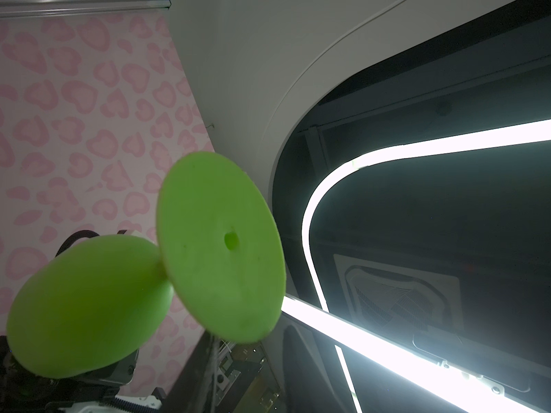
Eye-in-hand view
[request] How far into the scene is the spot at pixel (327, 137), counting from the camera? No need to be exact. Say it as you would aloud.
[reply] two hundred thirty-five centimetres
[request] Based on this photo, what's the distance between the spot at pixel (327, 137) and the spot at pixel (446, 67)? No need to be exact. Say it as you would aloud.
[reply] ninety-seven centimetres
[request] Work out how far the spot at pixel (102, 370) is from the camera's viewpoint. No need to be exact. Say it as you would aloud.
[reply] nineteen centimetres
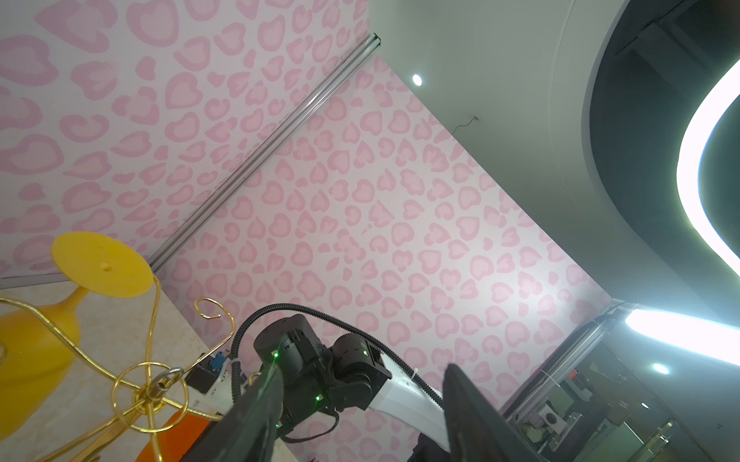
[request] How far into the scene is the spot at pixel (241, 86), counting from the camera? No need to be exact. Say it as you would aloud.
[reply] fifty-eight centimetres
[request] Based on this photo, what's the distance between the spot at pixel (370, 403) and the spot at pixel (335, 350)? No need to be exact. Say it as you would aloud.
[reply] eight centimetres
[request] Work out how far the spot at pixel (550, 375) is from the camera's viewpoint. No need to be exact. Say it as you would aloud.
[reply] seventy-two centimetres
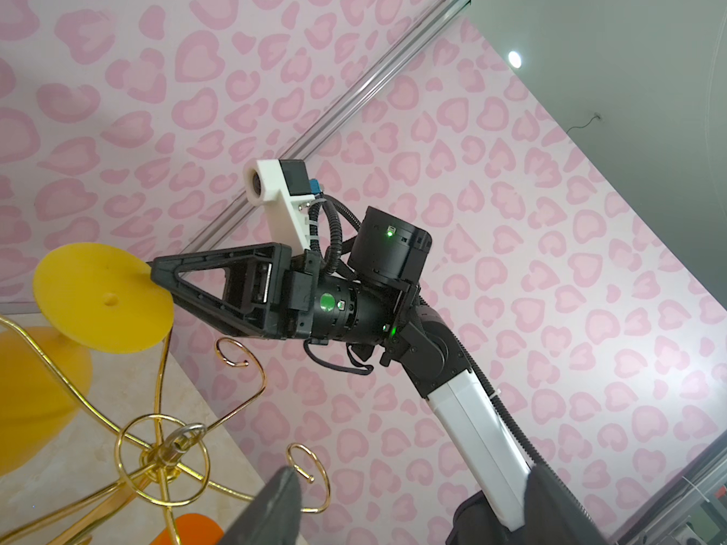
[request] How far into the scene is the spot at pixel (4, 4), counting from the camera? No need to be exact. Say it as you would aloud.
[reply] thirty-eight centimetres
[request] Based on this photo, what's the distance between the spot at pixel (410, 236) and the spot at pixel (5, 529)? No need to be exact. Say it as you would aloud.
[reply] fifty-two centimetres
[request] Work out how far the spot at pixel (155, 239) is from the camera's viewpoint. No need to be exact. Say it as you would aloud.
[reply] seventy-six centimetres
